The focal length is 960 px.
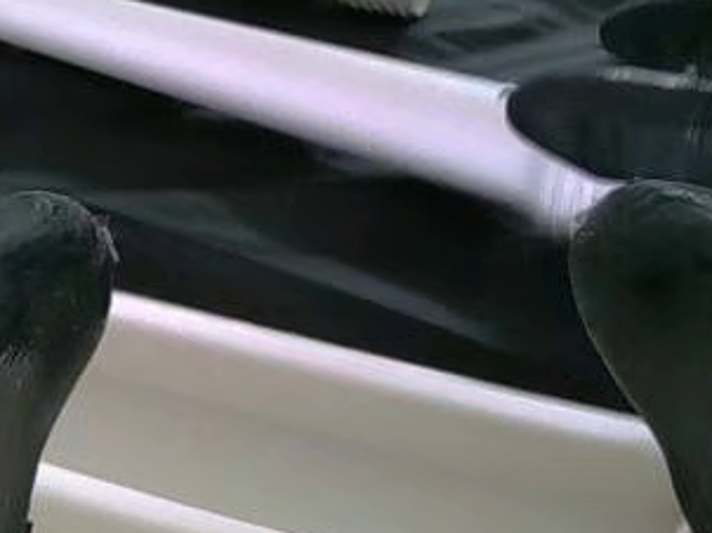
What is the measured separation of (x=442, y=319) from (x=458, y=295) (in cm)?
1.2

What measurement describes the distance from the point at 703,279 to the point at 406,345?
19.4 cm

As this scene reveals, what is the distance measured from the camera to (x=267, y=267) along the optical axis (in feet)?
0.970

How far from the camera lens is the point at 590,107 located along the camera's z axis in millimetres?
256

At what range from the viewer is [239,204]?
31.9 centimetres

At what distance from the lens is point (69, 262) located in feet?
0.282

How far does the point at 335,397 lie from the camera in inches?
9.38

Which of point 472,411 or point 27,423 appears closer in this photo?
point 27,423

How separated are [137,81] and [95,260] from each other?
0.277 metres

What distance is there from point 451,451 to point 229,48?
175mm

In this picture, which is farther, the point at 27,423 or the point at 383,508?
the point at 383,508

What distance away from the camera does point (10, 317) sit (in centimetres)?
7.3

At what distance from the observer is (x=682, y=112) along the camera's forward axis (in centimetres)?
24.3

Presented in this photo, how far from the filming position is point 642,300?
0.092m

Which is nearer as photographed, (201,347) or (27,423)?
(27,423)

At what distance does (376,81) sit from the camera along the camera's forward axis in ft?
1.060

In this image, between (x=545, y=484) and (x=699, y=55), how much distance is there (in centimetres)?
13.1

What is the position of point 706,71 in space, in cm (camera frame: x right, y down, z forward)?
(9.8, -5.5, 27.4)

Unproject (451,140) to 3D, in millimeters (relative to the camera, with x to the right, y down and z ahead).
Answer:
(30, -41, 310)

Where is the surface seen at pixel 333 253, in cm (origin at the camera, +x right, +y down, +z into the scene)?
(-0.7, -0.4, 30.3)

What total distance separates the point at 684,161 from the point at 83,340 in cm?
18.8
